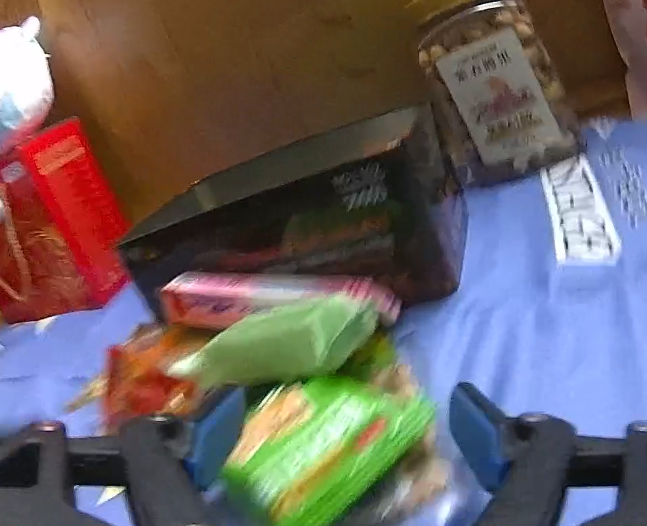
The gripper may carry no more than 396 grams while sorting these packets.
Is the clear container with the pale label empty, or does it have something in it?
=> It has many small light-brown pieces in it.
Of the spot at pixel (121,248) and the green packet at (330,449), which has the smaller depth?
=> green packet at (330,449)
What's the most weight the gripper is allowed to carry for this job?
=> 396 grams
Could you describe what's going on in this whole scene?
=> Several packaged goods sit on a blue cloth with a brown wooden surface behind them. There is a dark box, a pile of colourful packets, a clear labelled container and a red bag on the left. Two dark gripper fingers with blue pads reach in from the bottom.
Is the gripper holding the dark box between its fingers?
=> No, it isn't.
